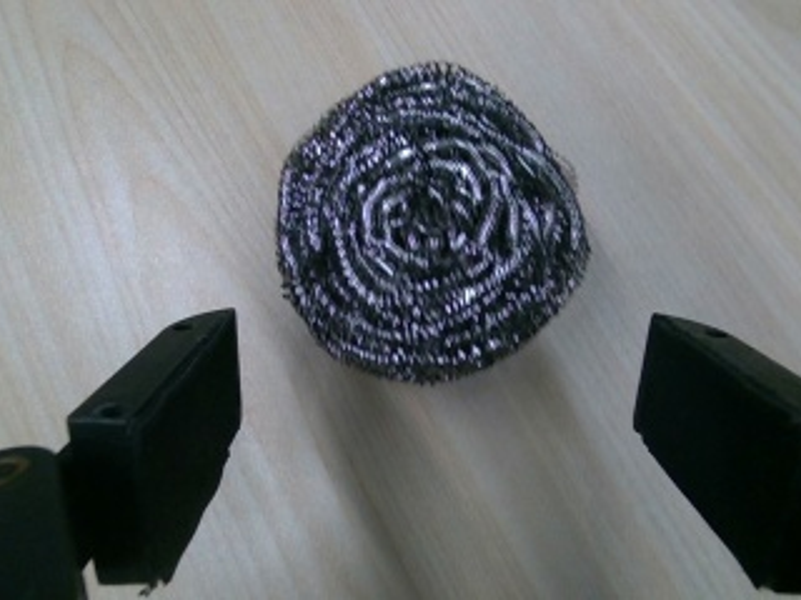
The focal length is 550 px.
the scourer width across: 5 cm
